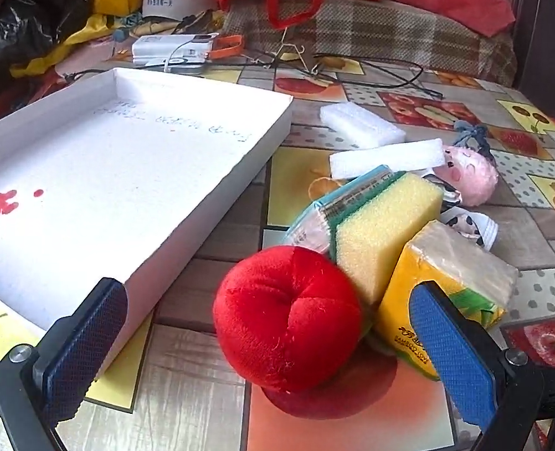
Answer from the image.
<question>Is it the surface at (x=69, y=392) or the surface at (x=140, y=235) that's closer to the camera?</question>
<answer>the surface at (x=69, y=392)</answer>
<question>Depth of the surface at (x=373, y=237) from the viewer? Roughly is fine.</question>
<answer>141 mm.</answer>
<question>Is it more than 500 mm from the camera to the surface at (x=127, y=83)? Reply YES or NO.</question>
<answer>NO.</answer>
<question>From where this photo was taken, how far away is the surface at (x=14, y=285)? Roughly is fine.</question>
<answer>Maybe 163 mm.</answer>
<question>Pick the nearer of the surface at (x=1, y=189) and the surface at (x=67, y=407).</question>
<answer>The surface at (x=67, y=407), it seems.</answer>
